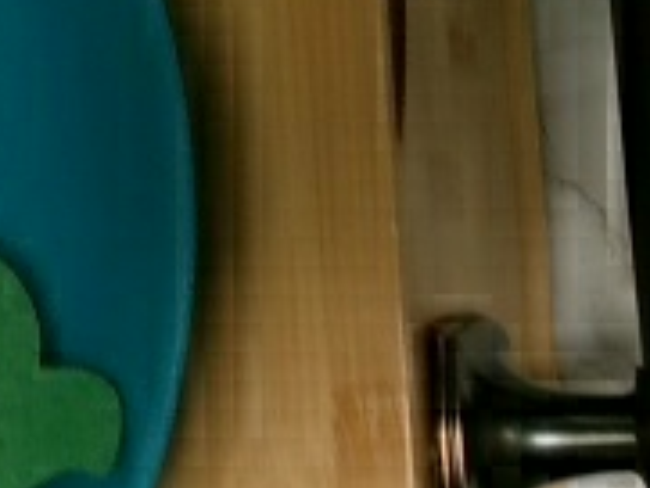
1. The spot at (615, 360) and the spot at (296, 177): which one is nearer to the camera?
The spot at (296, 177).
2. For this image, determine the depth of the spot at (396, 331). Round it.
20 cm.
3. Work out how far the spot at (98, 479) is from the spot at (303, 342). Round it.
4 cm.
4. distance camera the spot at (98, 479)
Round it.
20 cm.
